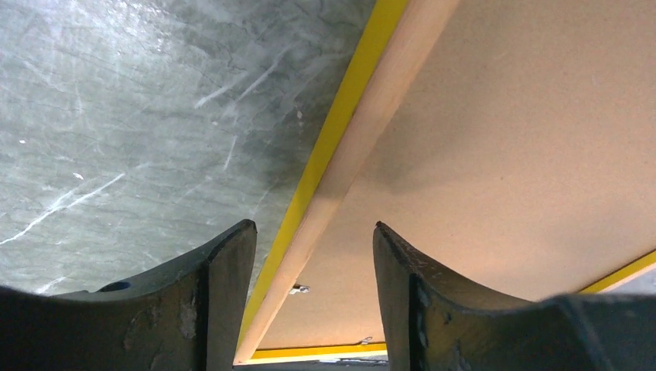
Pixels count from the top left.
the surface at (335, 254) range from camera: 8.3 inches.
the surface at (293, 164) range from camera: 6.1 inches.
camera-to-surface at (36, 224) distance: 6.2 inches.
